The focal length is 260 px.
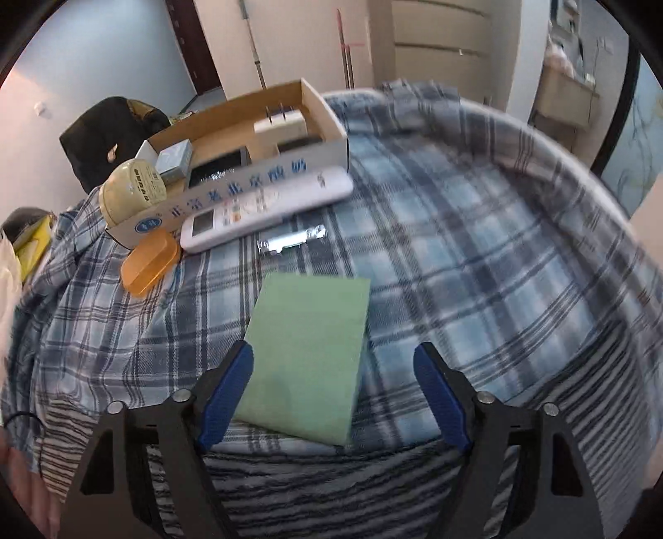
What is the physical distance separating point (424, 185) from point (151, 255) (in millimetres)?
235

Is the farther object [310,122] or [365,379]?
[310,122]

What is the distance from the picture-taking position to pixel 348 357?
128 millimetres

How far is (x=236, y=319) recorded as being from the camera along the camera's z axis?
155mm

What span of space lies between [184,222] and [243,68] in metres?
1.534

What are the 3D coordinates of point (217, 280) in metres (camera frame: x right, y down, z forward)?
(-0.081, 0.003, 0.171)

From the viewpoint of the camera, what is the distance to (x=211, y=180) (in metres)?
0.174

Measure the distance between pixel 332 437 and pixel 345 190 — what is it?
0.162 meters

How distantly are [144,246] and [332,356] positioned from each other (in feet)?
0.590

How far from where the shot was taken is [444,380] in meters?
0.079

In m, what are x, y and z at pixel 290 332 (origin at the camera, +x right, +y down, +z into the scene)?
(-0.022, 0.031, 0.139)

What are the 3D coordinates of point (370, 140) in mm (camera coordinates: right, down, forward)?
(43, -146, 243)

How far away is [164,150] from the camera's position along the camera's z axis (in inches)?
9.95

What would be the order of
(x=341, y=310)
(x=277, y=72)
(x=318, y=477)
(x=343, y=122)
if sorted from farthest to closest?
(x=277, y=72)
(x=343, y=122)
(x=341, y=310)
(x=318, y=477)

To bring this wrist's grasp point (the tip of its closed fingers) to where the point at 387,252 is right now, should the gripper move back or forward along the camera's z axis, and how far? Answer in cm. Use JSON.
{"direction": "forward", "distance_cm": 3.8}

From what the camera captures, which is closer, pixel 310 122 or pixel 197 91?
pixel 310 122

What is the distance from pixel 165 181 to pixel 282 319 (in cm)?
23.5

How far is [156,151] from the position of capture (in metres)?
0.271

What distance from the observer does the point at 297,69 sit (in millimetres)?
1139

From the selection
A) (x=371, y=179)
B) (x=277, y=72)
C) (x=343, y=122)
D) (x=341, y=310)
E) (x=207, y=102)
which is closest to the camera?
(x=341, y=310)

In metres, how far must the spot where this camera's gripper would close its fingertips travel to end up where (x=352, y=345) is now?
0.010

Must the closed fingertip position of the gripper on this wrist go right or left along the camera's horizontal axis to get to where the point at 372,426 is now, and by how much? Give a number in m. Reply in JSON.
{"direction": "right", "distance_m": 0.020}

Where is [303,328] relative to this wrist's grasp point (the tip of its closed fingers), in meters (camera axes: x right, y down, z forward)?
(-0.016, -0.008, 0.010)

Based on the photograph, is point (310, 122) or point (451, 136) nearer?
point (451, 136)

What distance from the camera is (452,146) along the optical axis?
22.0 cm

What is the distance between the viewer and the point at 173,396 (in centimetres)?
6.6

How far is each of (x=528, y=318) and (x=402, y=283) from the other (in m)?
0.092
